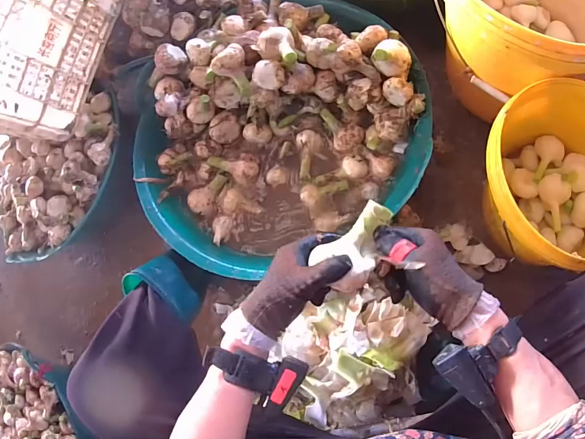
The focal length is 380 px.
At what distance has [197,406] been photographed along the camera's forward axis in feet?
1.108

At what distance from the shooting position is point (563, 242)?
0.554 meters

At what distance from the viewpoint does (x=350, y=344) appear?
1.667ft

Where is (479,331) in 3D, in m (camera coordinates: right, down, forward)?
(0.183, 0.106, 0.329)

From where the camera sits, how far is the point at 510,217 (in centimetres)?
42.6

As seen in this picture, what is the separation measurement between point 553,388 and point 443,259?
0.175 m

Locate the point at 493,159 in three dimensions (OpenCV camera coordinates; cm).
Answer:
(25.8, -8.3, 44.4)

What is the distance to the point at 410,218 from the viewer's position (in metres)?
0.676

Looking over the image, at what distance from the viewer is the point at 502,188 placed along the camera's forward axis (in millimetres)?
430

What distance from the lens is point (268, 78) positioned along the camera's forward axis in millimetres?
580

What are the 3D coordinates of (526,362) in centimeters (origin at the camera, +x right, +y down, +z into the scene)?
(22.5, 13.1, 29.7)

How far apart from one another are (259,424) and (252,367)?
7.5cm

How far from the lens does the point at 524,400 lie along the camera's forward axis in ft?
0.936

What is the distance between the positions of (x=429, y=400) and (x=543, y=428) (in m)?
0.348

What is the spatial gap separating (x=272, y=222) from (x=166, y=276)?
21.4 cm

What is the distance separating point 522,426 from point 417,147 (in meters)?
0.427

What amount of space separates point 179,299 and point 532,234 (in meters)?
0.524

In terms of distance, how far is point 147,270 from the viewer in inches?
23.78
